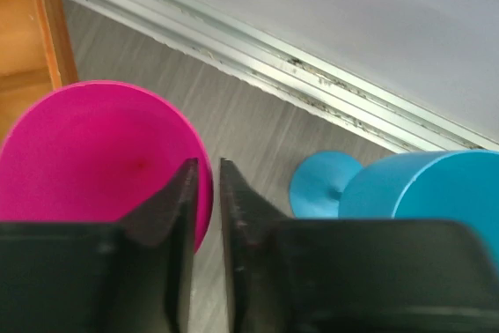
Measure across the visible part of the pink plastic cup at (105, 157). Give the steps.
True size ≈ 8.5 cm
Edges: (4, 143), (210, 173)
Size in pixels = √((210 - 4)² + (173 - 143)²) = 208 px
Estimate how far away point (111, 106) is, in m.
0.16
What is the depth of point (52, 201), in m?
0.15
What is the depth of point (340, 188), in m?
0.30
